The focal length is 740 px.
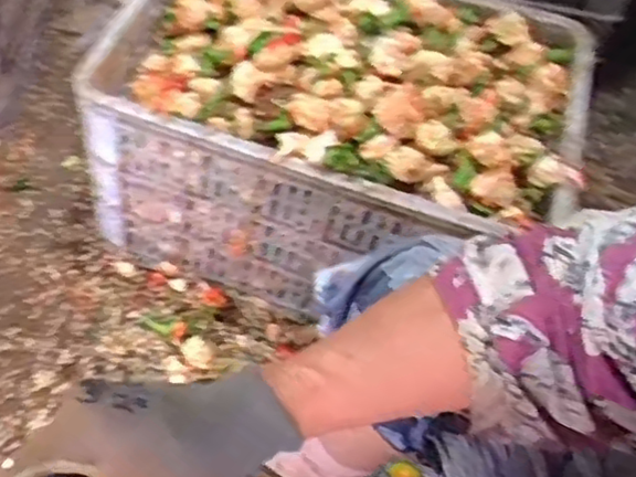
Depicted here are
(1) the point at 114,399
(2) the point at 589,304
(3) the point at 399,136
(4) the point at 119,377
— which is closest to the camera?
(1) the point at 114,399

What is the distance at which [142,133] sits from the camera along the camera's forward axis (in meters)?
0.798

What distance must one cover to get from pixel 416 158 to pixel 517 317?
384mm

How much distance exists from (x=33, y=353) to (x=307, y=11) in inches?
21.69

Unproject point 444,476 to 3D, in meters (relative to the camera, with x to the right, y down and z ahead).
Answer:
(0.079, 0.155, 0.504)

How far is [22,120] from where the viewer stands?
112.2 centimetres

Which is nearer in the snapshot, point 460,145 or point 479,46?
point 460,145

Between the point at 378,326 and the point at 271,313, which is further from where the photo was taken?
the point at 271,313

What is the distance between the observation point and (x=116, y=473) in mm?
331

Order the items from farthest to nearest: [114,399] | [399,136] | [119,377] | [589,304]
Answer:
[119,377]
[399,136]
[589,304]
[114,399]

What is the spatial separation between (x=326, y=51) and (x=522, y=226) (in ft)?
0.927

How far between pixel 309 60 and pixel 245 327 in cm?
35.0

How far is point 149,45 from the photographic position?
0.926 m

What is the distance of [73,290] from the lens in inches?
37.70

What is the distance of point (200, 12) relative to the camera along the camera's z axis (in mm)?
929

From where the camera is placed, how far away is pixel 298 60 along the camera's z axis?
2.774ft

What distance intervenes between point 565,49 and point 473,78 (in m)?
0.141

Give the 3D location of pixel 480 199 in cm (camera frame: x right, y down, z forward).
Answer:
(14.9, -3.7, 74.7)

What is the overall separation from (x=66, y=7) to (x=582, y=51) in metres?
0.907

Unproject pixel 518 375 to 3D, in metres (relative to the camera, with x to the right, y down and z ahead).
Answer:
(0.096, 0.069, 0.394)

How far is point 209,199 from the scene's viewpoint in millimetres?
848

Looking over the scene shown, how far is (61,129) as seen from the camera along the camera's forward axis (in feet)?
3.759
